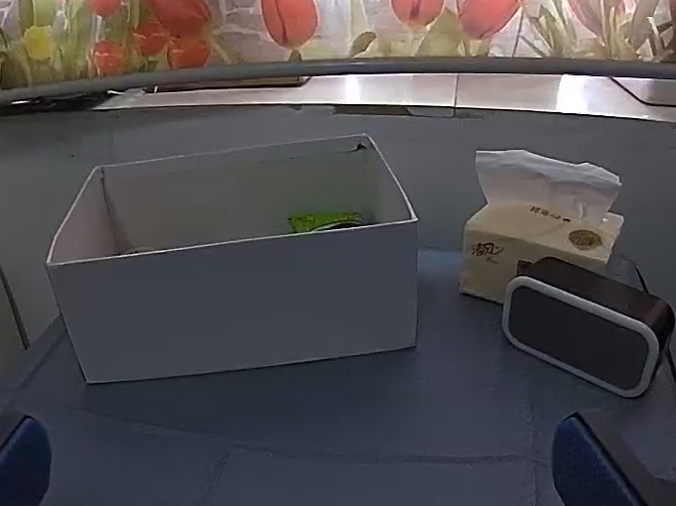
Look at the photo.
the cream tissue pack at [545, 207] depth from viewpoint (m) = 0.518
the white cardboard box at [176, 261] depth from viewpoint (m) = 0.448
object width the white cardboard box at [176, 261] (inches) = 11.1
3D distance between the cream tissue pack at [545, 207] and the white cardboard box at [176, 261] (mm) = 324
